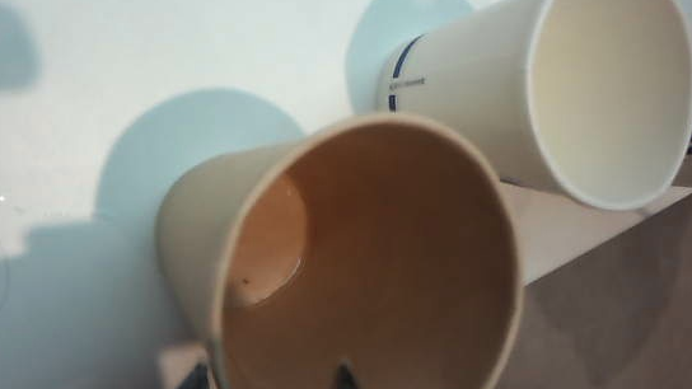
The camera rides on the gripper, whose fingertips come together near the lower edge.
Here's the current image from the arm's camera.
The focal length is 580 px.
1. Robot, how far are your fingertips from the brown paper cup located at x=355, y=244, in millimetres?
~94 mm.
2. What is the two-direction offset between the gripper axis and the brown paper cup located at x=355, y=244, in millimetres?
Right: 17 mm; down: 36 mm.
